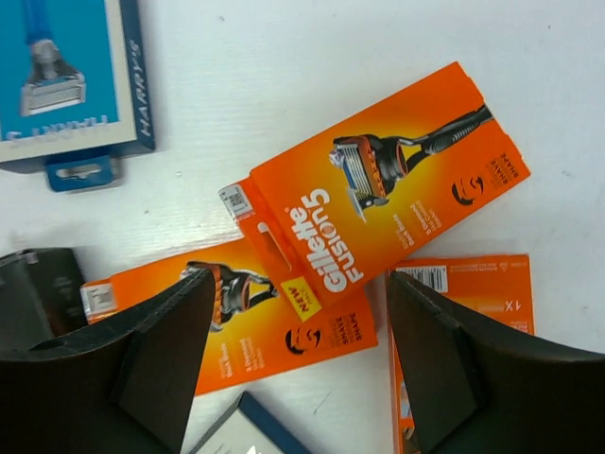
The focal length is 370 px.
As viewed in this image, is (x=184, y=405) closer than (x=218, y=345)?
Yes

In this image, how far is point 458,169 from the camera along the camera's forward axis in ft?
0.84

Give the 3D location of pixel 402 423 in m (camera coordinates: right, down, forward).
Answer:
(0.072, 0.139, 0.261)

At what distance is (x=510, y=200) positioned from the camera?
0.29 metres

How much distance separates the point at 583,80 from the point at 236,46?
27.9 centimetres

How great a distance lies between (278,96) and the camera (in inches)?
11.68

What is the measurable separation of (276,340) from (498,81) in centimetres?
26.5

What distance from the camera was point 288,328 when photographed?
10.36 inches

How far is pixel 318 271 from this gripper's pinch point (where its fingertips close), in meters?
0.09

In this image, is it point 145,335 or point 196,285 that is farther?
point 196,285

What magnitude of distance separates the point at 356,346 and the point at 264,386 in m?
0.08

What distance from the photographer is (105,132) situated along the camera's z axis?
0.26m

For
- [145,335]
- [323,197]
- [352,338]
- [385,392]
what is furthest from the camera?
[385,392]

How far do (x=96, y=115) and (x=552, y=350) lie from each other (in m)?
0.29

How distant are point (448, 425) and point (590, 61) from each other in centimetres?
33.9

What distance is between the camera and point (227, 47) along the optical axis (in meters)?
0.30

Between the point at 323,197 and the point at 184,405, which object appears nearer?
the point at 184,405

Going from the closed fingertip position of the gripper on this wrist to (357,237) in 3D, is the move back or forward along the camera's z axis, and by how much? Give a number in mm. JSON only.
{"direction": "forward", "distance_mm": 90}

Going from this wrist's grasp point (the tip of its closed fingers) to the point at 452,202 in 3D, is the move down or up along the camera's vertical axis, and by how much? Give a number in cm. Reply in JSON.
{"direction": "up", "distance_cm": 3.4}

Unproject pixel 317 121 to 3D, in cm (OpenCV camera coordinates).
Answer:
(1.3, -8.3, 29.5)

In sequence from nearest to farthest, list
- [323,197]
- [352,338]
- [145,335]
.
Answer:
1. [145,335]
2. [323,197]
3. [352,338]

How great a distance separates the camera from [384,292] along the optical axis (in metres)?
0.28

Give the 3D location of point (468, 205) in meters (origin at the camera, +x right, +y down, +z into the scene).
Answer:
(0.114, -0.014, 0.252)

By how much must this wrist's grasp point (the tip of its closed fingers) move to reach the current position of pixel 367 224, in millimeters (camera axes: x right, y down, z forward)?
(46, -19, 92)

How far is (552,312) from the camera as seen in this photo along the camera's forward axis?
0.935 feet

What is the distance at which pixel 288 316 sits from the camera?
0.26 meters

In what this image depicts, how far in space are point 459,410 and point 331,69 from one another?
0.899 feet
